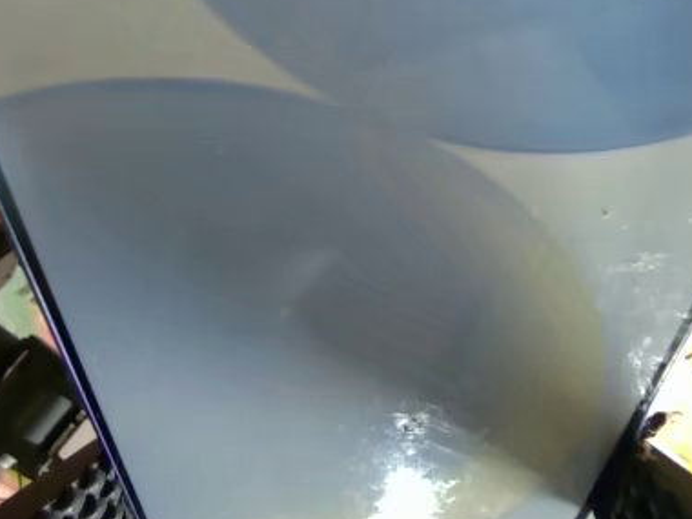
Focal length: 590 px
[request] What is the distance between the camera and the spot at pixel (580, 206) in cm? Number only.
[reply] 6.5
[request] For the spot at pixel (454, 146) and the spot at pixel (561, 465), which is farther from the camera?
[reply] spot at pixel (561, 465)
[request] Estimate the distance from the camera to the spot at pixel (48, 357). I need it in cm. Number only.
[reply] 43.1
